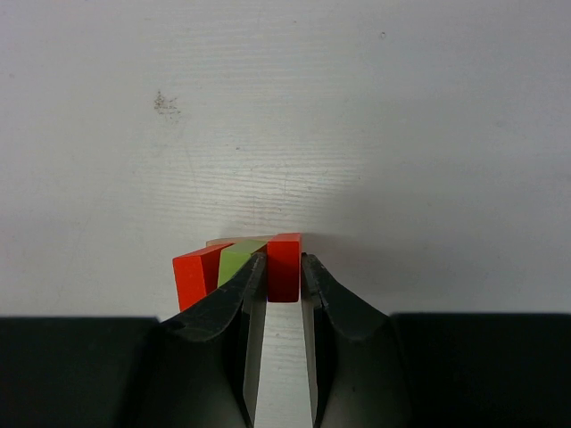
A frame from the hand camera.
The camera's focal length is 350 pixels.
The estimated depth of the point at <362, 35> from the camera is 8.2 inches.
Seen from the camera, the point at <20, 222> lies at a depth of 9.3 inches.
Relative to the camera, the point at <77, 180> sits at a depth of 9.1 inches.
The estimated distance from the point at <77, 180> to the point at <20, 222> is 2.0 inches.
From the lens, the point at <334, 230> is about 8.3 inches away.
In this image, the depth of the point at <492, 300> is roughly 7.9 inches.
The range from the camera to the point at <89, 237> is 9.1 inches.
